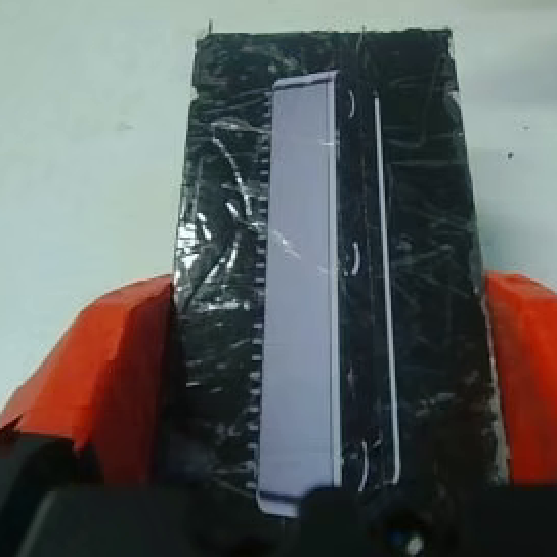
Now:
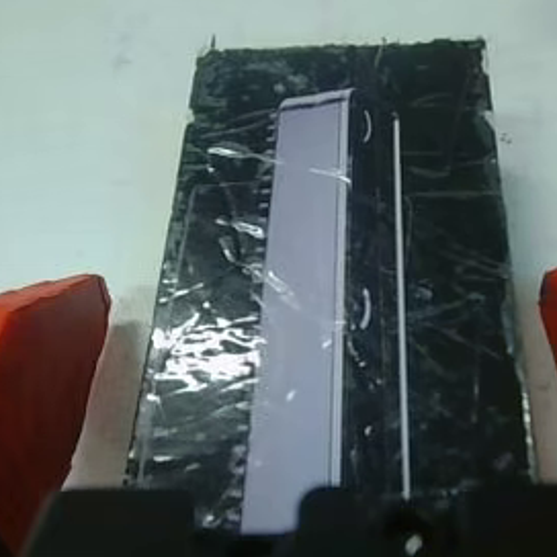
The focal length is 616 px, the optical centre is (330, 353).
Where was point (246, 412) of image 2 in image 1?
[259, 345]
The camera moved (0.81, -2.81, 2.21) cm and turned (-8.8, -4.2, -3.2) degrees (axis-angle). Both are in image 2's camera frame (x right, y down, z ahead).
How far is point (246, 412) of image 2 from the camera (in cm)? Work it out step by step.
Same point in image 1: (259, 345)
Lens distortion: small
Corrected for the turn = (259, 345) rotated by (8.8, 4.2, 3.2) degrees = (307, 247)
Shift in y = 247 - 412 = -165 px
Pixels from centre = 247 - 353 = -106 px
Depth = (focal length × move down - pixels from centre × move ahead) / shift = (616 × (-2.81) - (-106) × 2.21) / (-165) = (-1730.96 - (-234.26)) / (-165) = -1496.7 / (-165) = 9.1 cm
